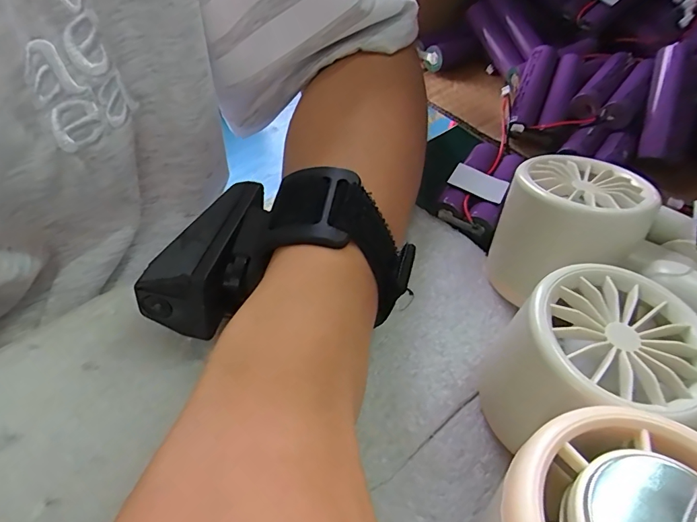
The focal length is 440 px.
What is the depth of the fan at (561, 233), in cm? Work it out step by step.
Opposite edges: (495, 229), (650, 228)
Real span ≈ 6.9 cm
Span in pixels = √((650 - 495)² + (229 - 228)²) = 155 px
Distance = focal length × real span / span in pixels = 440 × 6.9 / 155 = 19.6 cm
